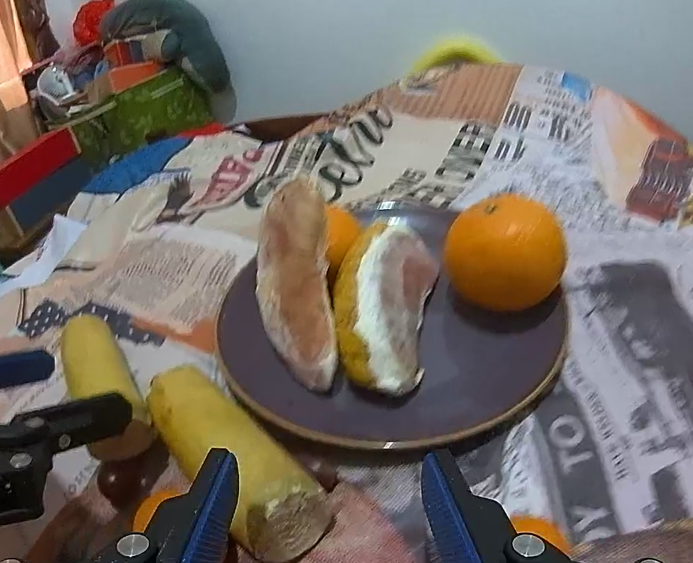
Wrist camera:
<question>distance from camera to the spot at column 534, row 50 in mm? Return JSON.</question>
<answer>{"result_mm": 1179}</answer>
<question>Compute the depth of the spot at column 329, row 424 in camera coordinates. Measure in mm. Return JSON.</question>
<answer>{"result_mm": 182}</answer>
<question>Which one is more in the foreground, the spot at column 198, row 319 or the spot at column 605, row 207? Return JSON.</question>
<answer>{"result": "spot at column 198, row 319"}</answer>
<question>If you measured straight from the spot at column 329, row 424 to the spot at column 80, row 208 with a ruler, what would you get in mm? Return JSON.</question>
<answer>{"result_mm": 946}</answer>
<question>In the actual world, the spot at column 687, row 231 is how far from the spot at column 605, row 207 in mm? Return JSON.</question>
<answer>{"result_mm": 80}</answer>
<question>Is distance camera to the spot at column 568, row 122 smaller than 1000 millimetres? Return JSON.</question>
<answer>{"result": true}</answer>
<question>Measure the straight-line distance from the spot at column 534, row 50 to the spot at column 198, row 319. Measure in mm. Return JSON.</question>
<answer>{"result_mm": 1388}</answer>
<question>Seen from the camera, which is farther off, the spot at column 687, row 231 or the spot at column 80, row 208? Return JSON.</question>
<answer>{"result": "spot at column 80, row 208"}</answer>
